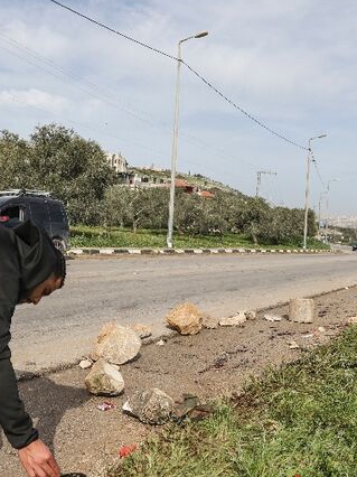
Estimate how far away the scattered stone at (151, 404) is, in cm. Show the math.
Endpoints: (122, 405), (175, 405)
Real size ≈ 38.7 cm
Size in pixels = 175 - 122 = 53 px
Focal length ≈ 480 px
Distance from the camera = focal length · real size / size in pixels = 480 · 38.7 / 53 = 350.5 cm
